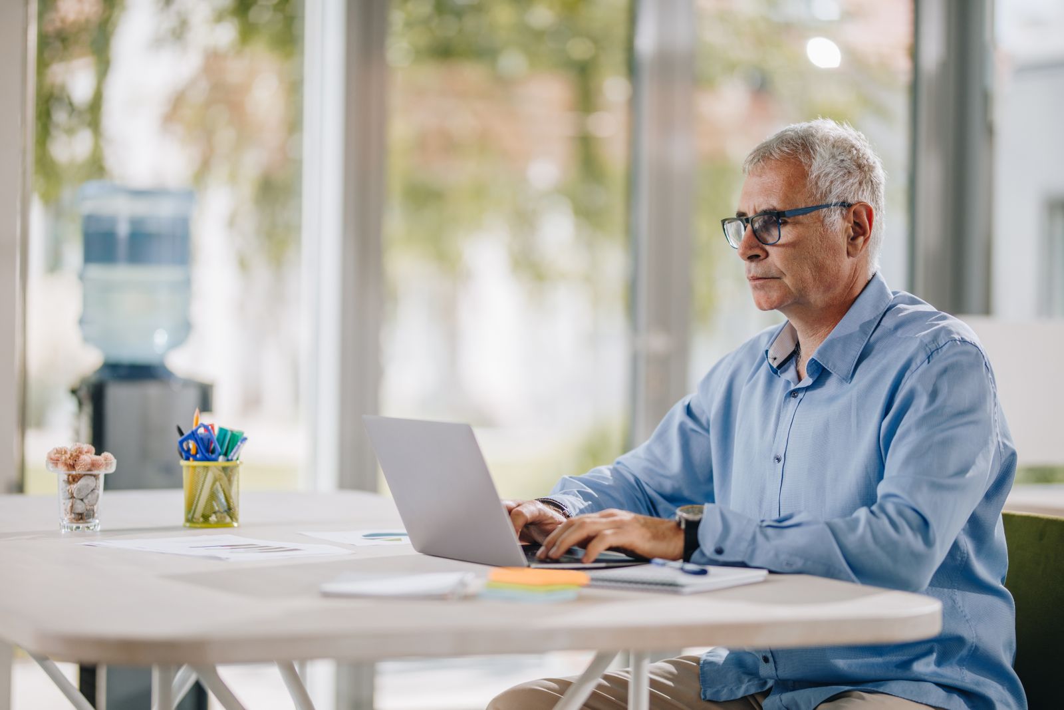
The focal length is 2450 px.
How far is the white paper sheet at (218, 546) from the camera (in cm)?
358.5
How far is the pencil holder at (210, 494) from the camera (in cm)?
383.9
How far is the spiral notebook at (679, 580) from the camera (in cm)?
331.5
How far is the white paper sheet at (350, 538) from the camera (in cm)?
374.1
